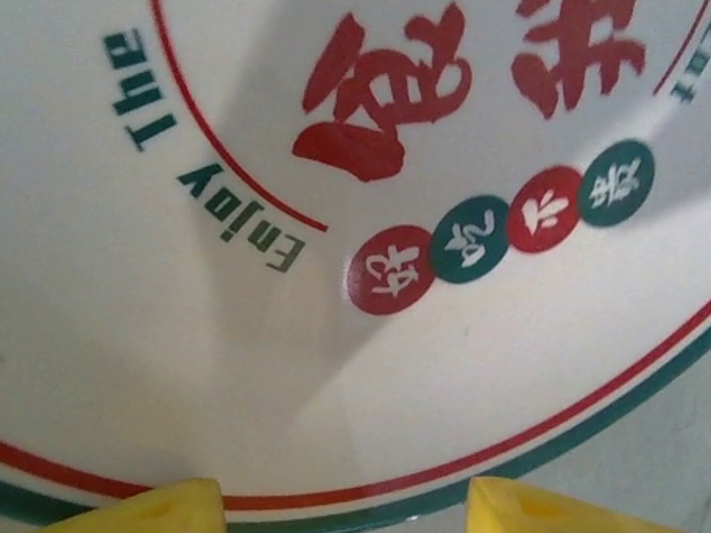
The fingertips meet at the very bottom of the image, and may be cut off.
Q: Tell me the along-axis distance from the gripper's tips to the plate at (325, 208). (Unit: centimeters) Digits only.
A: 2.4
